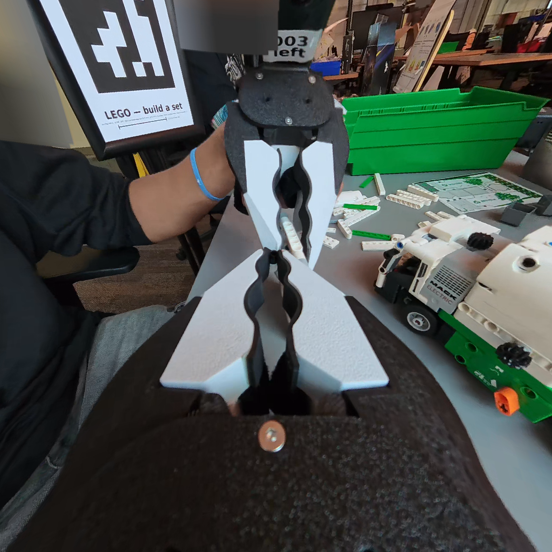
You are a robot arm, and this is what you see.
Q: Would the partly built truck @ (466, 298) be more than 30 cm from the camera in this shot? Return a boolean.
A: False
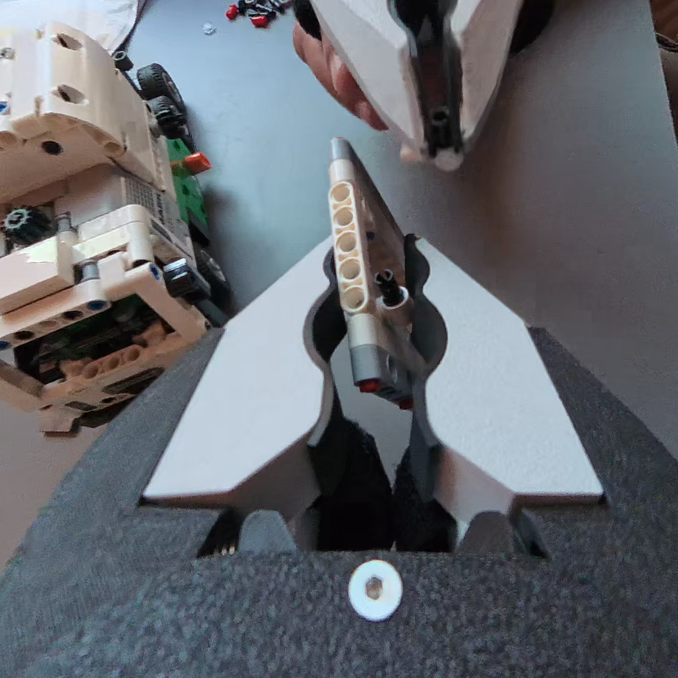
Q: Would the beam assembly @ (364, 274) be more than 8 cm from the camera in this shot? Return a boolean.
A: True
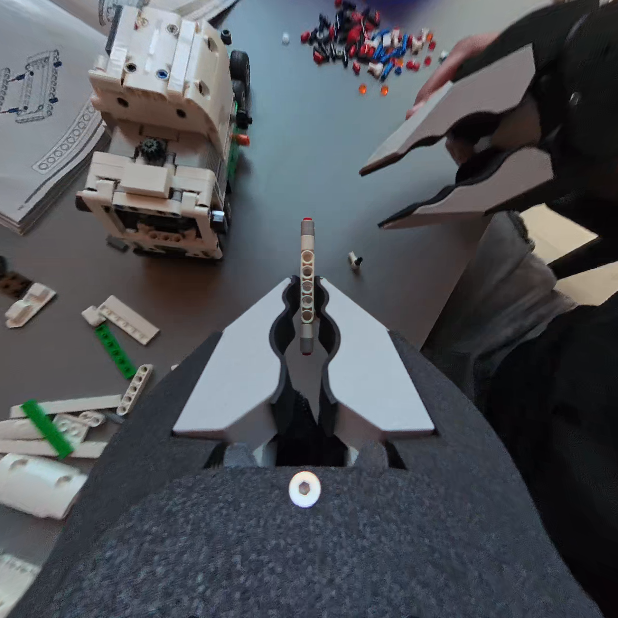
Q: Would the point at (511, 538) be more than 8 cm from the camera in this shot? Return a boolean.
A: False
